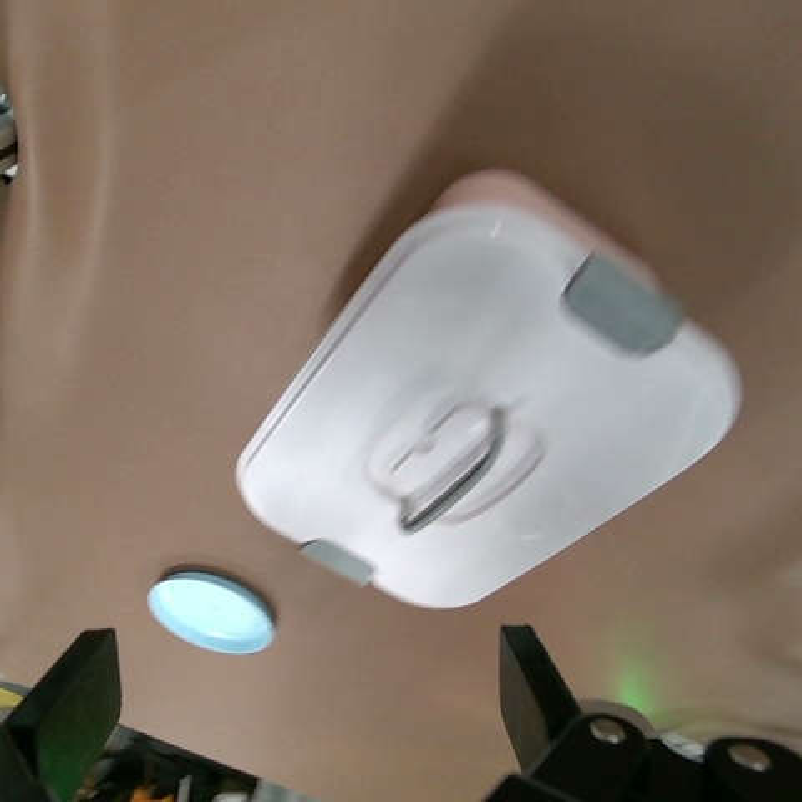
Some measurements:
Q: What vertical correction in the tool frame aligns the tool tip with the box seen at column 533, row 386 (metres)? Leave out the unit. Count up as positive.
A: +0.043
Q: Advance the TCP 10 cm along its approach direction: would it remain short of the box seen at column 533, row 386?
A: yes
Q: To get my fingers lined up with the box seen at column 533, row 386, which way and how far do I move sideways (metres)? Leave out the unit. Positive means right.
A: +0.124
